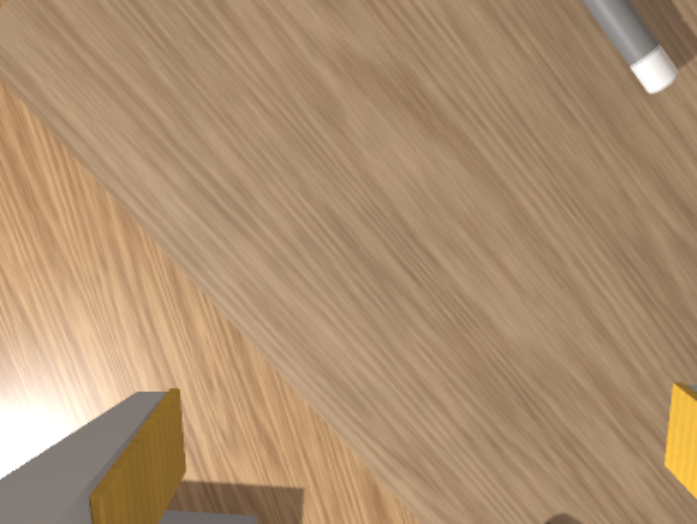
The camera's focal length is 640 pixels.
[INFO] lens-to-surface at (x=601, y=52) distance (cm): 22.3
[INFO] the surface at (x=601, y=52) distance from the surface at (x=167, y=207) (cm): 16.4
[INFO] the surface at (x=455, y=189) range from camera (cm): 23.3
